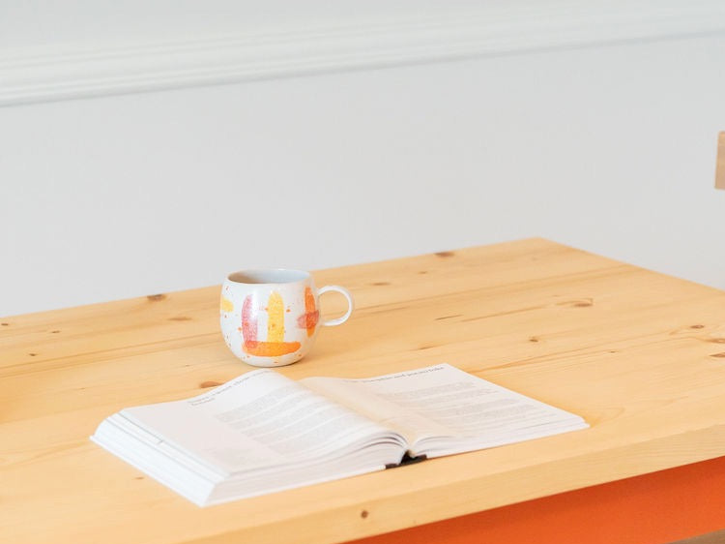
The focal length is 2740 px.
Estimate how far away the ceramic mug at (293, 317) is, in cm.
264.9
